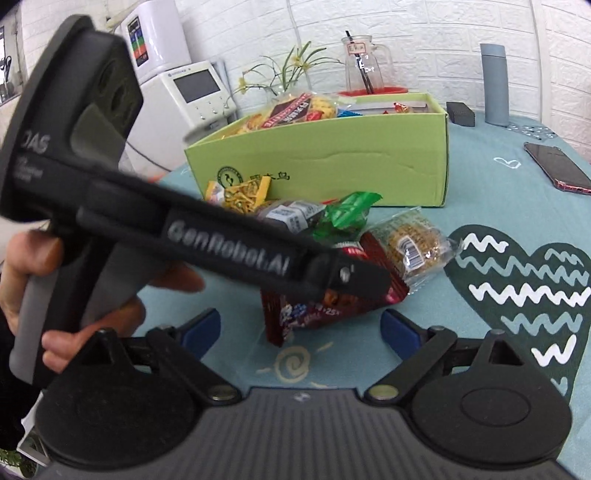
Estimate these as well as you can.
### what is distance of the point at x=475, y=156 to the camera
(Unit: centimeters)
around 32.6 centimetres

### Please report the distance between the lens and the point at x=498, y=215. (Unit: centimeters)
around 21.5 centimetres

### At what distance from the camera does the point at x=433, y=274 appear? (Unit: centimeters)
around 17.2 centimetres

### The point at x=524, y=316 to the point at x=475, y=156, how far? (Unit: centimeters)
around 28.2 centimetres

### Is the point at x=220, y=61 nearer to the camera than the point at x=180, y=186, or the other way round?
the point at x=180, y=186

### In this picture, how far from the camera is the point at x=350, y=191? (Unit: centimeters)
around 26.5 centimetres

### What's the camera depth reading for the point at x=524, y=316? (Unit: centimeters)
around 13.1 centimetres

